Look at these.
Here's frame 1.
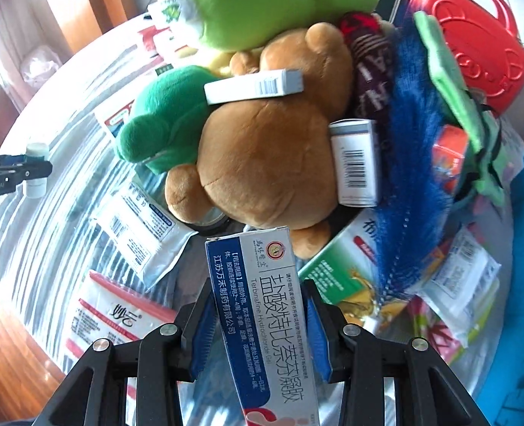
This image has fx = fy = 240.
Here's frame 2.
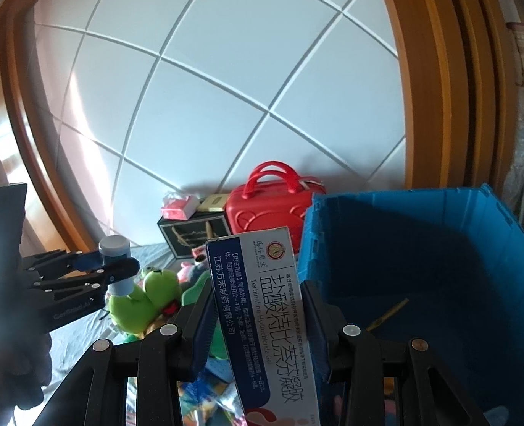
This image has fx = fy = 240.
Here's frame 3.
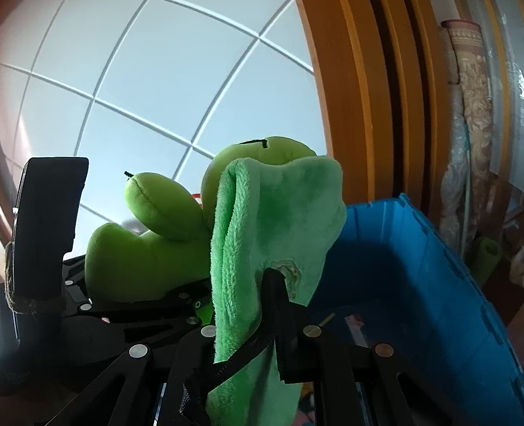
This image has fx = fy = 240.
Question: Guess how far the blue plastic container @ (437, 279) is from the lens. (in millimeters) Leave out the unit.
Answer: 290

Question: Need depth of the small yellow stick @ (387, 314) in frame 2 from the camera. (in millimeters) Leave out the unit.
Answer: 448

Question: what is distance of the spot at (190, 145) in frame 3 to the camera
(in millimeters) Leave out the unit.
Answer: 718

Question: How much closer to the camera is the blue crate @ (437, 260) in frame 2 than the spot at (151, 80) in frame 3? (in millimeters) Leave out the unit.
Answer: 168

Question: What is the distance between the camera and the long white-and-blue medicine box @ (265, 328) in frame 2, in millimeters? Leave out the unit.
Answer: 99

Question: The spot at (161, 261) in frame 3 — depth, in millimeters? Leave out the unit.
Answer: 137

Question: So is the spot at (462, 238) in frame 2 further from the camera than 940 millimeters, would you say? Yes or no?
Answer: No

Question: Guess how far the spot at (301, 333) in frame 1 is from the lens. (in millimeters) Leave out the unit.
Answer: 97

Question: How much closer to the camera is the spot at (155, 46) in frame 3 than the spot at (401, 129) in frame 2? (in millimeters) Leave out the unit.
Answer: 102

